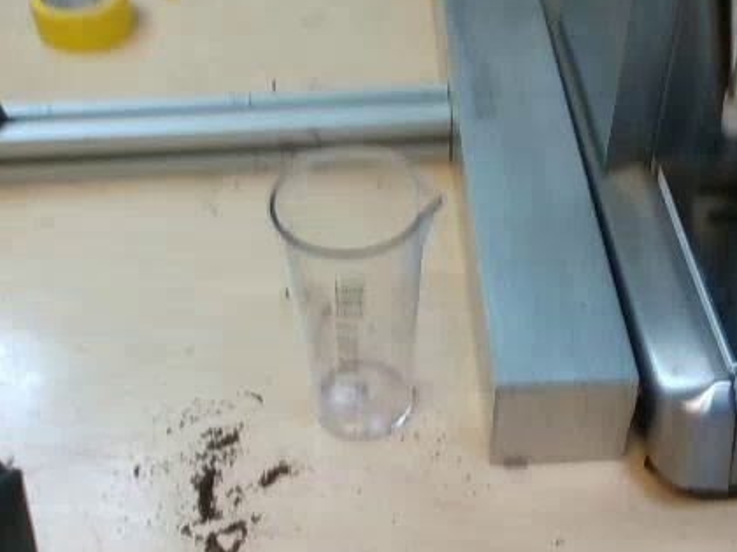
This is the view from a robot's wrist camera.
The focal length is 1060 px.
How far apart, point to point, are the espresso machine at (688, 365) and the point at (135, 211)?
approx. 11 in

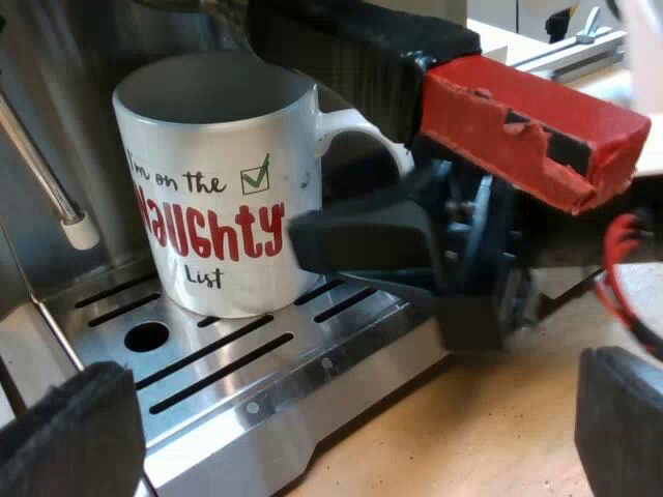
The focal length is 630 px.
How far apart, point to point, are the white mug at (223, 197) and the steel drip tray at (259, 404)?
approx. 3 in

